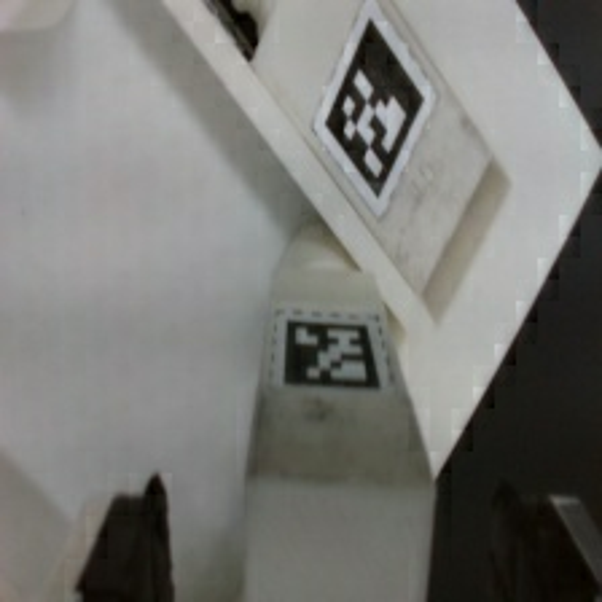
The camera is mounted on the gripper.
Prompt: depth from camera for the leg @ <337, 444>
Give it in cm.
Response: Maybe 7.4 cm.

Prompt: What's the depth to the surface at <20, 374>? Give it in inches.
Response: Somewhere near 6.3 in.

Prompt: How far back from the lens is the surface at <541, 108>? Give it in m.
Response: 0.119 m or so.

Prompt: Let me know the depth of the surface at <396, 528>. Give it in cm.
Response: Maybe 6.8 cm.

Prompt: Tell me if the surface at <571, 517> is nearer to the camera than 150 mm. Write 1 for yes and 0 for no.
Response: 1

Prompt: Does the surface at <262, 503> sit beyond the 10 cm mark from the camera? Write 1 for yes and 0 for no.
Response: 0

